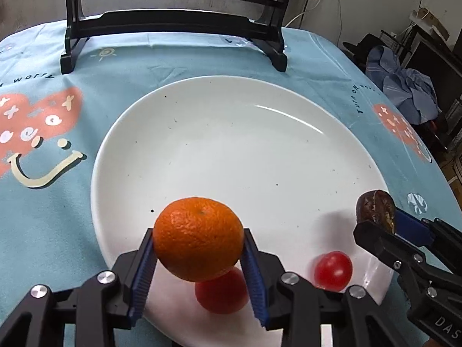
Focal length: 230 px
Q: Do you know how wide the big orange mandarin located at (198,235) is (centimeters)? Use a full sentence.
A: A gripper closing on the big orange mandarin located at (198,235) needs an opening of about 4.2 cm.
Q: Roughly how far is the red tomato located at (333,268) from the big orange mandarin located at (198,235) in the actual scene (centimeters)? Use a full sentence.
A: The big orange mandarin located at (198,235) lies at a distance from the red tomato located at (333,268) of about 10.3 cm.
